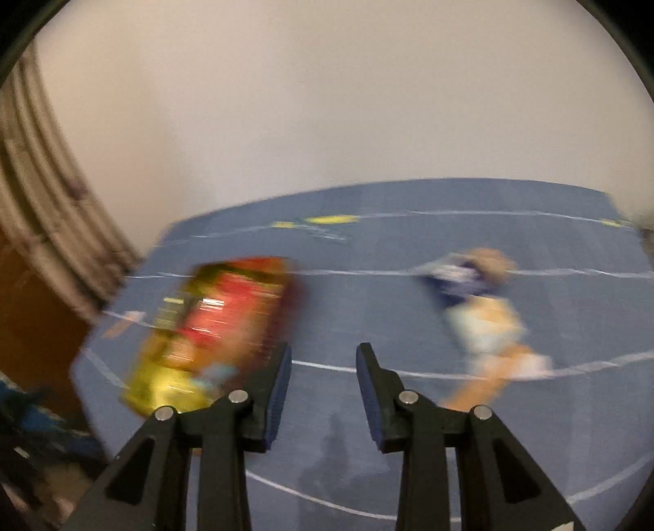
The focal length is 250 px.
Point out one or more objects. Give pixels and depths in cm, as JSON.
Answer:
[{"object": "snack bar", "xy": [474, 302], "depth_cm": 21.1}, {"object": "tin", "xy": [163, 384], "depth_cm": 25.6}]

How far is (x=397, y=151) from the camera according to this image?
0.40 meters

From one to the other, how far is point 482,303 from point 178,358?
345 millimetres

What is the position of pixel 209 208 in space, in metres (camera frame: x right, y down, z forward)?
(-0.316, -0.208, 0.640)

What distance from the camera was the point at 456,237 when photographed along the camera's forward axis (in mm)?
299

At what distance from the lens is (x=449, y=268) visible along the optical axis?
248 millimetres

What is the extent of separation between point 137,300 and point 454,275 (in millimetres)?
602

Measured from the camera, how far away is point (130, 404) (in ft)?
0.69

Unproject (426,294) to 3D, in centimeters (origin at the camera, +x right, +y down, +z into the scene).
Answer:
(11.4, 1.3, 25.6)

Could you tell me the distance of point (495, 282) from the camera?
21.9 cm

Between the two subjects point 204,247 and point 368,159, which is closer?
point 368,159

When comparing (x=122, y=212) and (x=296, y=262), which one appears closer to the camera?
(x=296, y=262)

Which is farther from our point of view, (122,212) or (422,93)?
(122,212)

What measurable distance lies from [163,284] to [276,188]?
12.89 inches

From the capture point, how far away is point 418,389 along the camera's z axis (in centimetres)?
19.1

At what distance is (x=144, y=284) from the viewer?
0.50 meters

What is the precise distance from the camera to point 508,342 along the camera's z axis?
0.18m

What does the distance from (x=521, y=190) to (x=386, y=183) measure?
267mm
